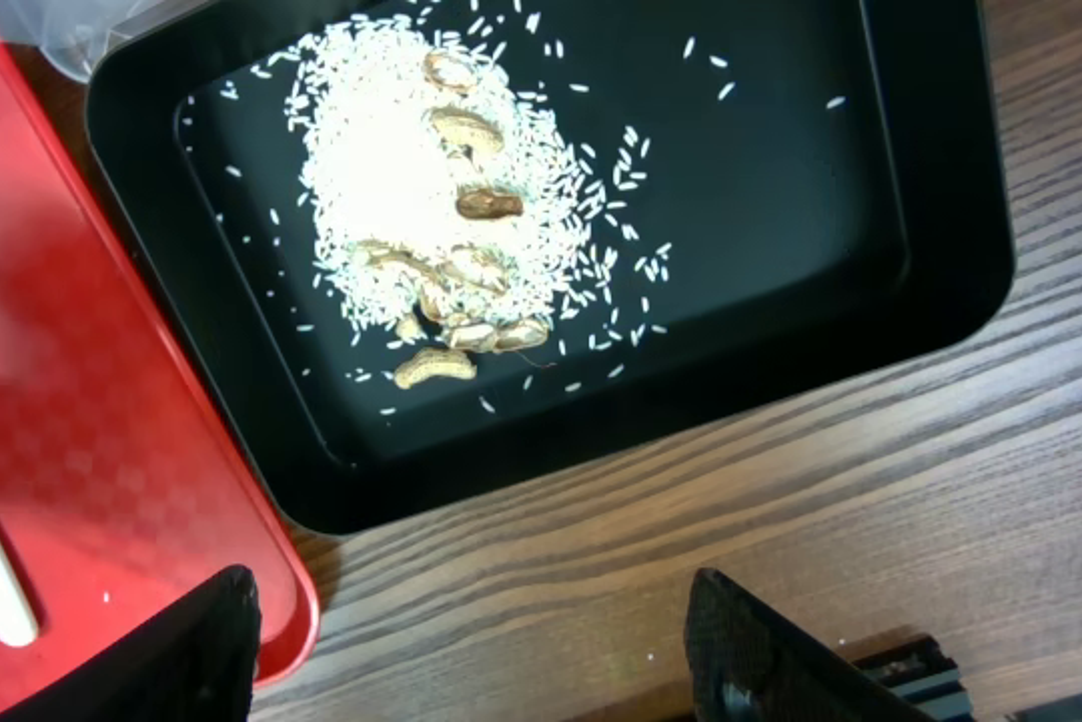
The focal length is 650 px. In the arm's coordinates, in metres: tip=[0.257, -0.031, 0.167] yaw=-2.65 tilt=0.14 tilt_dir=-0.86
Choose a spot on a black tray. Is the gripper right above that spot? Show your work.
Black tray: at (826, 211)
Going straight down, the gripper lands at: (486, 325)
Offset right in the image ≈ 0.126 m
Offset up in the image ≈ 0.046 m
Image right, in the arm's axes = (cos(yaw), sin(yaw)) = (cos(-2.65), sin(-2.65)) = (-0.882, -0.472)
Image up, in the arm's axes = (-sin(yaw), cos(yaw)) = (0.472, -0.882)
Move = offset right × image right + offset up × image up = 0.126 × (-0.882, -0.472) + 0.046 × (0.472, -0.882) = (-0.089, -0.100) m
New position = tip + move = (0.257, -0.031) + (-0.089, -0.100) = (0.168, -0.131) m
Distance to move = √((-0.089)² + (-0.100)²) = 0.134 m
Lined up (within 0.02 m)? 0.134 ≥ 0.02, so no
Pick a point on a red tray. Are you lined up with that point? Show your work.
Red tray: at (127, 504)
Going straight down, the gripper lands at: (486, 325)
Offset right in the image ≈ -0.164 m
Offset up in the image ≈ -0.089 m
Image right, in the arm's axes = (cos(yaw), sin(yaw)) = (cos(-2.65), sin(-2.65)) = (-0.882, -0.472)
Image up, in the arm's axes = (-sin(yaw), cos(yaw)) = (0.472, -0.882)
Move = offset right × image right + offset up × image up = -0.164 × (-0.882, -0.472) + (-0.089) × (0.472, -0.882) = (0.103, 0.156) m
New position = tip + move = (0.257, -0.031) + (0.103, 0.156) = (0.360, 0.125) m
Distance to move = √(0.103² + 0.156²) = 0.187 m
Lined up (within 0.02 m)? 0.187 ≥ 0.02, so no
